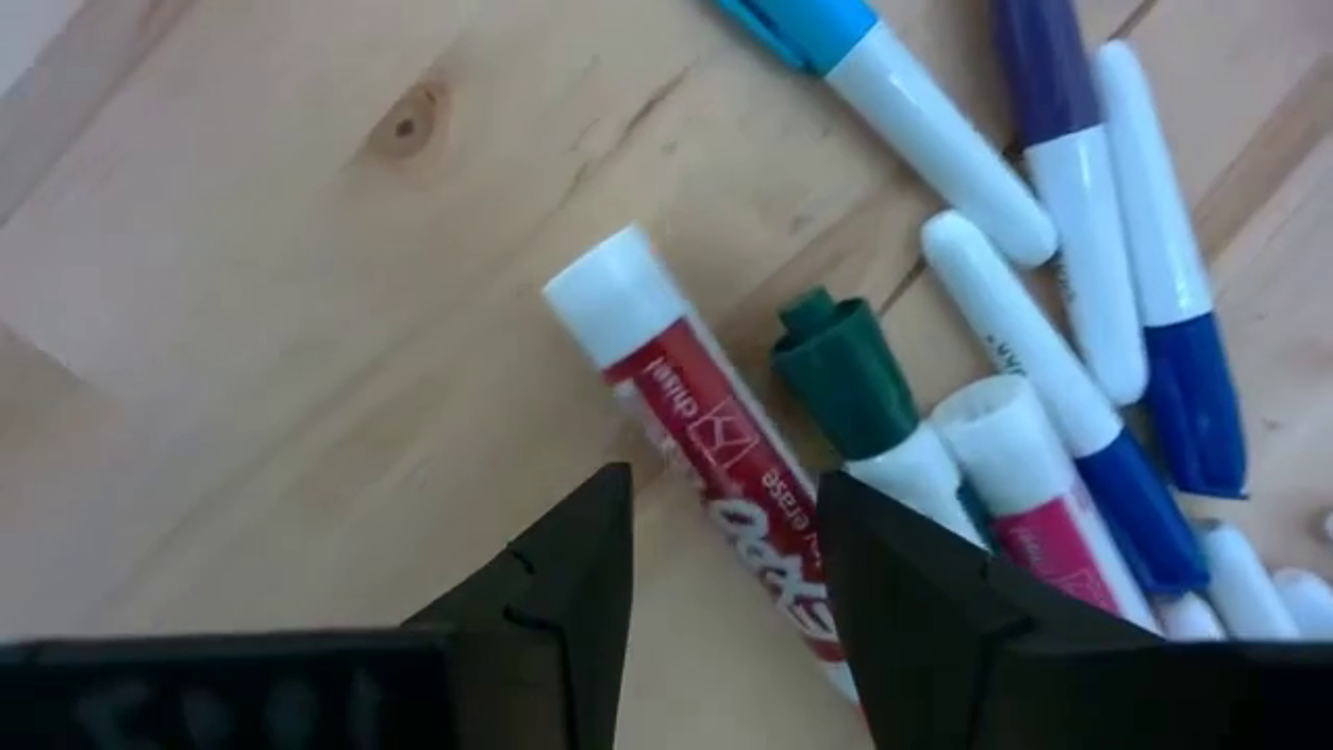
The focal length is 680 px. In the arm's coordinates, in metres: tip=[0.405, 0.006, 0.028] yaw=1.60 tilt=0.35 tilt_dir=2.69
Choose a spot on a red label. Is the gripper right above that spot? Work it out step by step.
Red label: at (688, 396)
Spot straight below the gripper: (735, 499)
Gap right in the image ≈ -0.009 m
Gap up in the image ≈ 0.017 m
Image right, in the arm's axes = (cos(yaw), sin(yaw)) = (cos(1.60), sin(1.60)) = (-0.029, 1.000)
Image up, in the arm's axes = (-sin(yaw), cos(yaw)) = (-1.000, -0.029)
Move = gap right * image right + gap up * image up = -0.009 * (-0.029, 1.000) + 0.017 * (-1.000, -0.029) = (-0.017, -0.009) m
Target = tip + move = (0.405, 0.006) + (-0.017, -0.009) = (0.388, -0.003) m
Length of the move = sqrt((-0.017)^2 + (-0.009)^2) = 0.019 m
Lined up (within 0.02 m)? 0.019 < 0.02, so yes
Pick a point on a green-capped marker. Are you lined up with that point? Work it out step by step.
Green-capped marker: at (846, 376)
Spot straight below the gripper: (735, 499)
Gap right in the image ≈ 0.015 m
Gap up in the image ≈ 0.021 m
Image right, in the arm's axes = (cos(yaw), sin(yaw)) = (cos(1.60), sin(1.60)) = (-0.029, 1.000)
Image up, in the arm's axes = (-sin(yaw), cos(yaw)) = (-1.000, -0.029)
Move = gap right * image right + gap up * image up = 0.015 * (-0.029, 1.000) + 0.021 * (-1.000, -0.029) = (-0.021, 0.014) m
Target = tip + move = (0.405, 0.006) + (-0.021, 0.014) = (0.384, 0.020) m
Length of the move = sqrt((-0.021)^2 + 0.014^2) = 0.025 m
Lined up (within 0.02 m)? 0.025 >= 0.02, so no
